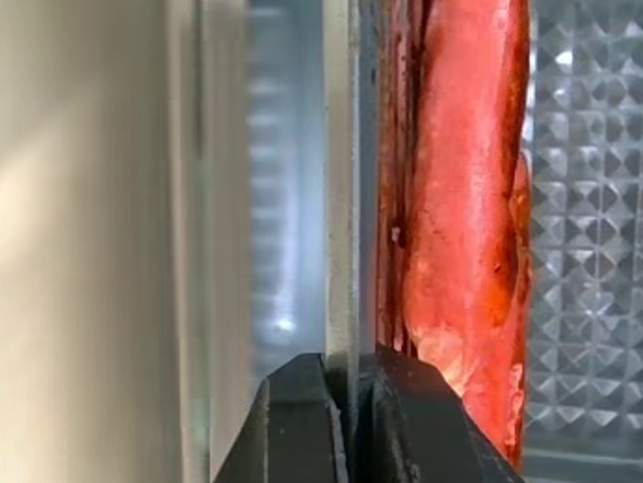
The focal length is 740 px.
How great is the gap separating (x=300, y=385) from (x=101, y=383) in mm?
120

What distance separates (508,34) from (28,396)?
0.13 meters

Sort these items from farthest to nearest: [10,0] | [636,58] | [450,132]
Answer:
[636,58] → [10,0] → [450,132]

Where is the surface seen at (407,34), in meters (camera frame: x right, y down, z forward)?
(0.012, -0.028, 0.103)

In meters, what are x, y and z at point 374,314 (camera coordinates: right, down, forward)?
(0.006, 0.009, 0.090)

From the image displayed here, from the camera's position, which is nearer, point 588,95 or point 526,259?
point 526,259

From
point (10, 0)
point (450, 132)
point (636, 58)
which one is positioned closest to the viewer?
point (450, 132)

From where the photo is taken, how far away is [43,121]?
6.63 inches

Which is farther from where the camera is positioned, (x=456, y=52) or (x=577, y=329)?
(x=577, y=329)

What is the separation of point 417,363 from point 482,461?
2.0 cm

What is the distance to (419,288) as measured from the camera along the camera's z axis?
0.10 meters

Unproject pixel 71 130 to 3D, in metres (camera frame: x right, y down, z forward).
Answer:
(-0.060, -0.026, 0.176)

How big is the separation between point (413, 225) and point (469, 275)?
10mm

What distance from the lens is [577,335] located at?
29.7 cm

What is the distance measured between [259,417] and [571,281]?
0.25 m

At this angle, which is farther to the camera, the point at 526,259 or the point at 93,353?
the point at 93,353

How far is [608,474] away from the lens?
290 millimetres

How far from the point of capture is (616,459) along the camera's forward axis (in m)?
0.29

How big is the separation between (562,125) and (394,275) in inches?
8.74

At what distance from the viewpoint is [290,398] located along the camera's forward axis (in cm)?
7.7

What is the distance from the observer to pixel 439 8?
0.11m

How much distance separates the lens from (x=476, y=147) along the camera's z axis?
0.336 ft

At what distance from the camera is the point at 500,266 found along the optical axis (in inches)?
4.01
